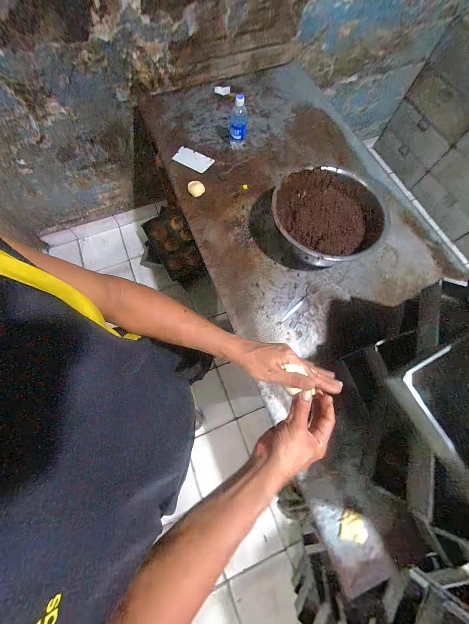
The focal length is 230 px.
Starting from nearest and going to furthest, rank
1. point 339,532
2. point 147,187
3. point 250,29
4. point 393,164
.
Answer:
point 339,532
point 250,29
point 147,187
point 393,164

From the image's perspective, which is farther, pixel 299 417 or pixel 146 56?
pixel 146 56

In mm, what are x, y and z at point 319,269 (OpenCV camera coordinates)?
(276, -142, 774)

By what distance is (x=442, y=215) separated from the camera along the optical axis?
1548 millimetres

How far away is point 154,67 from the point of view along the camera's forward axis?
995 mm

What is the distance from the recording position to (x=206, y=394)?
1.34 metres

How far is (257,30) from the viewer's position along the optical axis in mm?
930

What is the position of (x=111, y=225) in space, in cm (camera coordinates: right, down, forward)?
(-90.0, -62.5, 162.1)

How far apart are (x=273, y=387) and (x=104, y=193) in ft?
4.97

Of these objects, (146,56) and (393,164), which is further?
(393,164)

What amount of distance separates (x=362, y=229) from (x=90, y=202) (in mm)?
1557

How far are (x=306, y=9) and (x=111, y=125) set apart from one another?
3.031 ft

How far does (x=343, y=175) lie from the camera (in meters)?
0.74

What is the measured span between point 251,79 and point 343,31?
0.44 meters

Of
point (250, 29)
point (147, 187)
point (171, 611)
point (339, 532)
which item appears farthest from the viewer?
point (147, 187)

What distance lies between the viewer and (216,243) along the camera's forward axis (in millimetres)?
820

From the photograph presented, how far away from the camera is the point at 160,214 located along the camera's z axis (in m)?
1.44

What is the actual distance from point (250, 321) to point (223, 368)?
70.1 centimetres

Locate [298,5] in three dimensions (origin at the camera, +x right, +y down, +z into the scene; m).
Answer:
(0.243, -1.184, 0.864)

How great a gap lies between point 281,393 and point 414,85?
79.70 inches

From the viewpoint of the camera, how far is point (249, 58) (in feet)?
3.37

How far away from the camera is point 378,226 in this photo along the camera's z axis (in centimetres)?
72.3

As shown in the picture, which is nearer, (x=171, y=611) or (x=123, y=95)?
(x=171, y=611)
